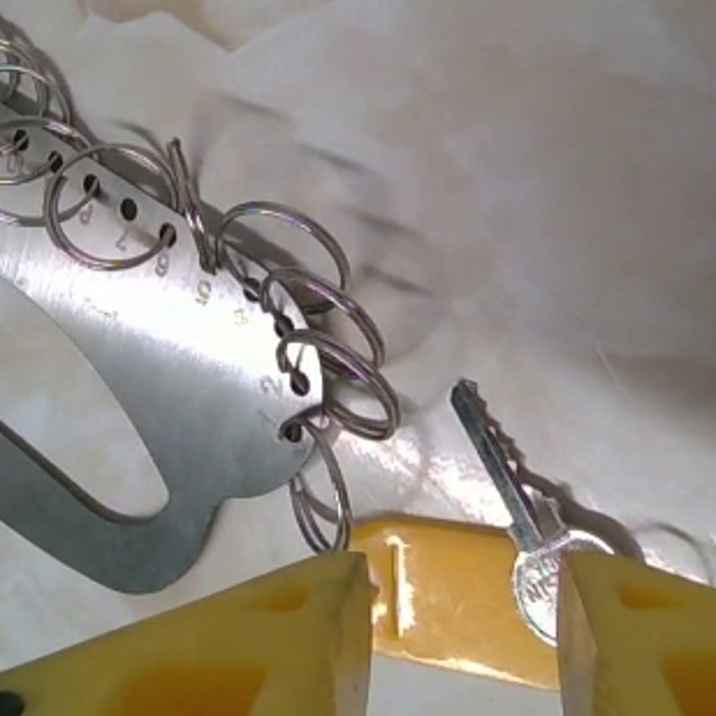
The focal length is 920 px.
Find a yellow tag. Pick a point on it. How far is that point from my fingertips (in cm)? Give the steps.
Where the fingertips would meet: pixel (465, 595), depth: about 9.3 cm
Yellow tag: pixel (448, 601), depth: about 14.5 cm
Ahead = object depth - fingertip depth = 14.5 - 9.3 = 5.2 cm
Right of the fingertips: about -0.2 cm
Down from the fingertips: about 2.0 cm
Total distance = sqrt(ahead^2 + right^2 + down^2) = sqrt(5.2^2 + (-0.2)^2 + 2.0^2) = 5.6 cm
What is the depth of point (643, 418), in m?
0.130
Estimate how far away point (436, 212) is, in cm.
14.1
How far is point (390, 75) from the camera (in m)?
0.142
